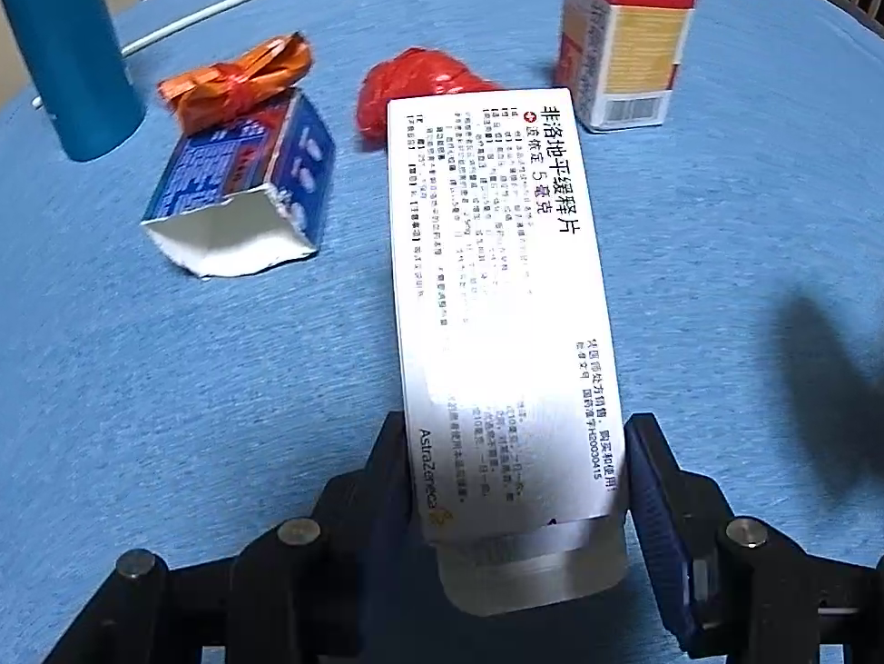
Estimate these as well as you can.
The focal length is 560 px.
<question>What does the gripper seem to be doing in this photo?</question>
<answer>The gripper seems to be picking up or holding a white medicine box between its two jaws.</answer>
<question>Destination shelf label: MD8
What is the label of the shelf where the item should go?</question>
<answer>The item should go to the shelf labelled MD8.</answer>
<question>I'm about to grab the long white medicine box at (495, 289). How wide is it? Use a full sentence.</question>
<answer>The long white medicine box at (495, 289) measures 4.3 cm across.</answer>
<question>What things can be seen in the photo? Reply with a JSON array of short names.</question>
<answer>["white medicine box", "torn blue carton", "crumpled orange wrapper", "crumpled red plastic", "red-and-yellow carton", "teal cylindrical object", "white cord", "blue surface", "black gripper jaws"]</answer>
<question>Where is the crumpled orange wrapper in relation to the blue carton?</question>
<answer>The crumpled orange wrapper is resting on the far end of the torn blue carton.</answer>
